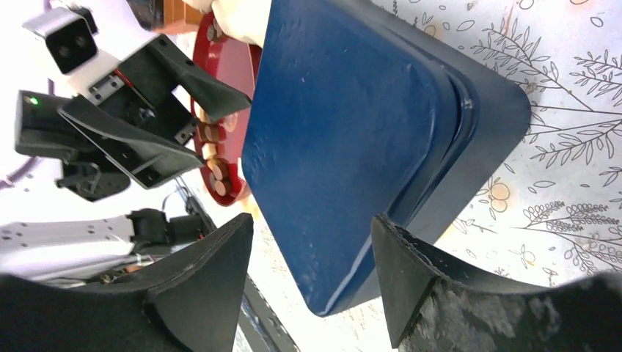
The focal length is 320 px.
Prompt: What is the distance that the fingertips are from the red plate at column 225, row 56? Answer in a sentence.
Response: Measured from the fingertips, the red plate at column 225, row 56 is 17.4 inches away.

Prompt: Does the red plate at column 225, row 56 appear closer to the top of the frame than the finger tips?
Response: Yes.

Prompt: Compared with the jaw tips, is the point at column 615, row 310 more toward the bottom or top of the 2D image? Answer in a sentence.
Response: The point at column 615, row 310 is nearer the bottom of the 2D image than the jaw tips.

